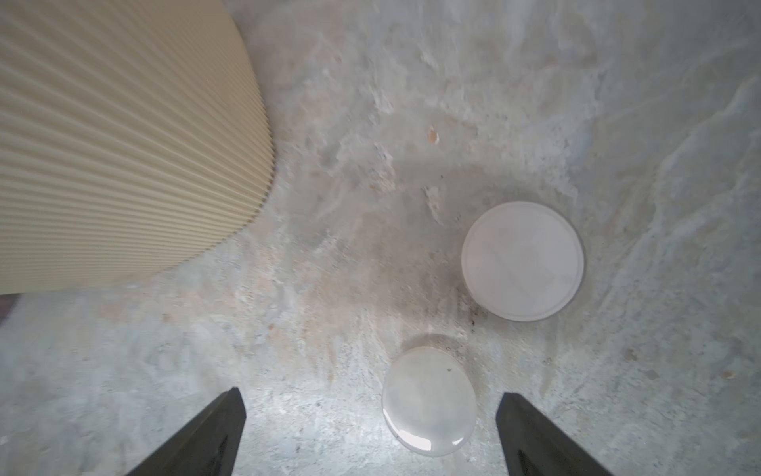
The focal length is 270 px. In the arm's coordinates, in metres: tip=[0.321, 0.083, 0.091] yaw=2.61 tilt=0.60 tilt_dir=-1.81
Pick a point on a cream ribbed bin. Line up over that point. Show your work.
Cream ribbed bin: at (123, 144)
Where the gripper would land: (395, 349)
Error right in the picture ~ -0.097 m
Error up in the picture ~ 0.092 m
Picture right, in the arm's axes = (cos(yaw), sin(yaw)) = (cos(2.61), sin(2.61)) = (-0.862, 0.507)
Picture up, in the arm's axes = (-sin(yaw), cos(yaw)) = (-0.507, -0.862)
Move = error right * picture right + error up * picture up = -0.097 * (-0.862, 0.507) + 0.092 * (-0.507, -0.862) = (0.037, -0.128) m
Goal = tip + move = (0.321, 0.083) + (0.037, -0.128) = (0.358, -0.045) m
Length of the move = sqrt(0.037**2 + (-0.128)**2) = 0.133 m
Lined up already (within 0.02 m)? 0.133 >= 0.02, so no
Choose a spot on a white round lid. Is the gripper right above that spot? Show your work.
White round lid: at (522, 261)
Where the gripper would land: (395, 349)
Error right in the picture ~ 0.080 m
Error up in the picture ~ 0.054 m
Picture right, in the arm's axes = (cos(yaw), sin(yaw)) = (cos(2.61), sin(2.61)) = (-0.862, 0.507)
Picture up, in the arm's axes = (-sin(yaw), cos(yaw)) = (-0.507, -0.862)
Move = error right * picture right + error up * picture up = 0.080 * (-0.862, 0.507) + 0.054 * (-0.507, -0.862) = (-0.096, -0.006) m
Goal = tip + move = (0.321, 0.083) + (-0.096, -0.006) = (0.225, 0.077) m
Length of the move = sqrt((-0.096)**2 + (-0.006)**2) = 0.096 m
Lined up (within 0.02 m)? 0.096 >= 0.02, so no
